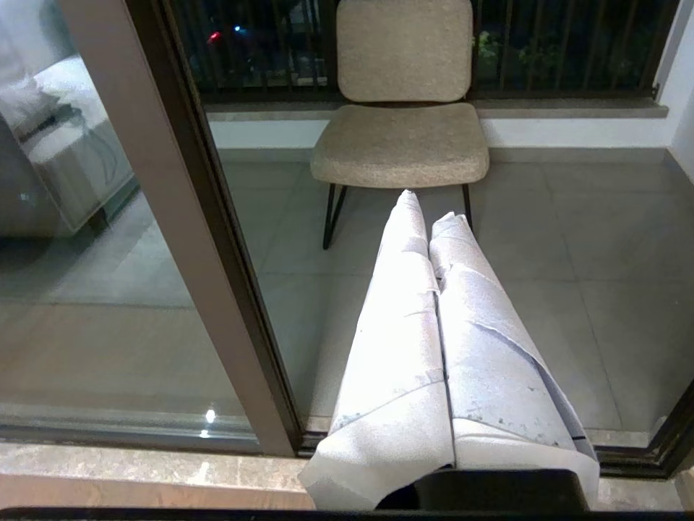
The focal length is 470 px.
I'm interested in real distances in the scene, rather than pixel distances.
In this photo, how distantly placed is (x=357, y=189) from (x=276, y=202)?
14.67 inches

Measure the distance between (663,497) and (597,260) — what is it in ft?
2.920

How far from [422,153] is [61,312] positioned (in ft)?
3.769

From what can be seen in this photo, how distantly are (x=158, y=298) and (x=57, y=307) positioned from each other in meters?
0.220

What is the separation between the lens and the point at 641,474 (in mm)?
1038

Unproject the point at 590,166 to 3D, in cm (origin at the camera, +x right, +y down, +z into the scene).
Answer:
(113.5, -43.6, 207.9)

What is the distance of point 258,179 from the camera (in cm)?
231.5

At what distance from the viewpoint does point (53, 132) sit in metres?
0.659

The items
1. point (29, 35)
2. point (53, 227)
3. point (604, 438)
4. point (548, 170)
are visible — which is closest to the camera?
point (29, 35)

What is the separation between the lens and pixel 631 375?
4.261 ft

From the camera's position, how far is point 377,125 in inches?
71.31

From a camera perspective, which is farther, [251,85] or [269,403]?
[251,85]

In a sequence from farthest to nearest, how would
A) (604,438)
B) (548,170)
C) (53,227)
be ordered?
(548,170)
(604,438)
(53,227)

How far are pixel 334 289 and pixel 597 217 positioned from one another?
3.615ft

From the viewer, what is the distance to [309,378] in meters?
1.463

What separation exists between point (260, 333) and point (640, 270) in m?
1.399

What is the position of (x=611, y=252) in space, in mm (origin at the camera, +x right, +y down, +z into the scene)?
(997, -27, 1669)

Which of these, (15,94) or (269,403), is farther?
(269,403)

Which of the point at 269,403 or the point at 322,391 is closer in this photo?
the point at 269,403

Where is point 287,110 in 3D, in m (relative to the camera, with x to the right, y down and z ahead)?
(-0.270, -0.699, 2.243)

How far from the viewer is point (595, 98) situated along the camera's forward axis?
2021 mm

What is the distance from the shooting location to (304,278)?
70.30 inches

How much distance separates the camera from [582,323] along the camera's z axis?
1.462 metres
